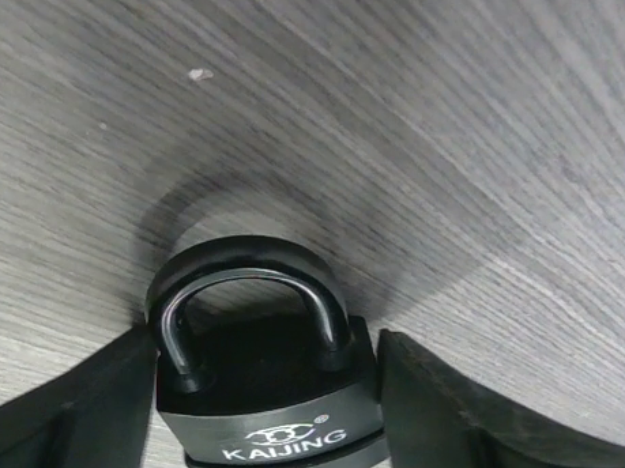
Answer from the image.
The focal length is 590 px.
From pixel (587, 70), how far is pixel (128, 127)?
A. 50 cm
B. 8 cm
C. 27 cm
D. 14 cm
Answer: B
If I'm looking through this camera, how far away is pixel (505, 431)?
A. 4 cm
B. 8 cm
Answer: B
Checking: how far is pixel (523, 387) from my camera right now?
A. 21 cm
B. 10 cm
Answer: A
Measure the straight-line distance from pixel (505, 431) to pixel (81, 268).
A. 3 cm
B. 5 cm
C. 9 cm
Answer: C
